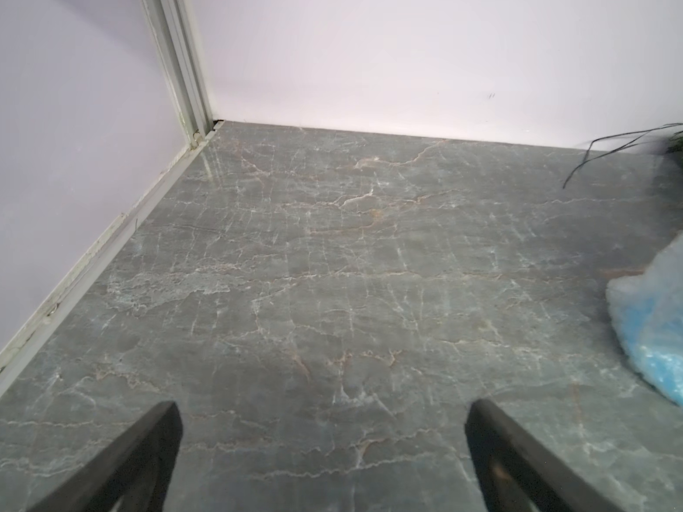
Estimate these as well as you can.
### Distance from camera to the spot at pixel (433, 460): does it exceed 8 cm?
yep

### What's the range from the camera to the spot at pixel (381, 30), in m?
0.361 m

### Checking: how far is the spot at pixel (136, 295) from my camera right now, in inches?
8.5 in

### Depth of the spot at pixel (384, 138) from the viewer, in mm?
389 mm

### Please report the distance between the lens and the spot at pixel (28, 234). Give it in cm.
22.5 cm

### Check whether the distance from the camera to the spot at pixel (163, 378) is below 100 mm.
nope

